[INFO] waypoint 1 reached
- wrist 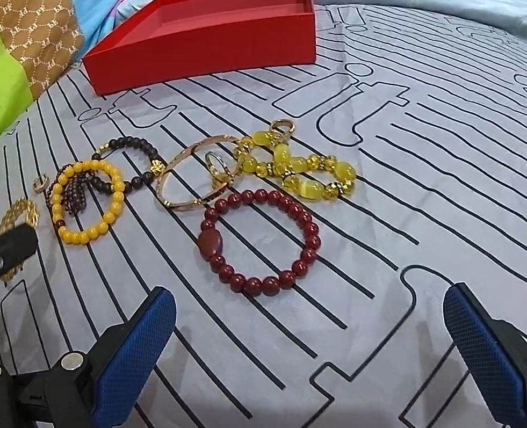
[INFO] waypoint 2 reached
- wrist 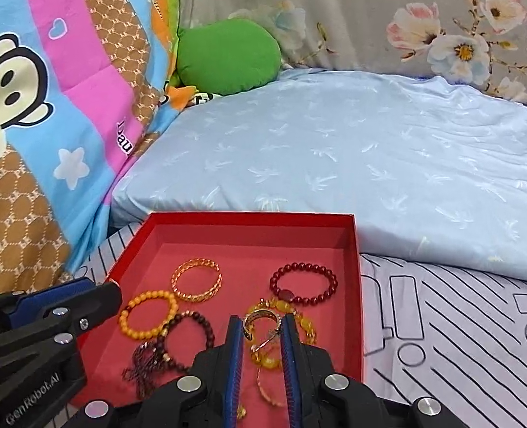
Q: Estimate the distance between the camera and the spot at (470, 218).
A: 30.7 centimeters
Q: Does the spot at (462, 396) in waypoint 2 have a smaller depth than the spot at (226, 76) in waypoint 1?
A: Yes
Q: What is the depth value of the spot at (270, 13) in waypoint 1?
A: 40.9 centimeters
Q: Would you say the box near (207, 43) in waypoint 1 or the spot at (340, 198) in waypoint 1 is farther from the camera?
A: The box near (207, 43) in waypoint 1
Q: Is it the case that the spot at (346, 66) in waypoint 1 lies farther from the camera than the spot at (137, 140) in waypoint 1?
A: Yes
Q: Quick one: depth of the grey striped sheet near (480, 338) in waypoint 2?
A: 21.2 centimeters
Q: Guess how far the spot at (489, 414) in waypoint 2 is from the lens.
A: 15.1 centimeters
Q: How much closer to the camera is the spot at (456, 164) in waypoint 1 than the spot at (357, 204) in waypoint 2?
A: 17.0 centimeters
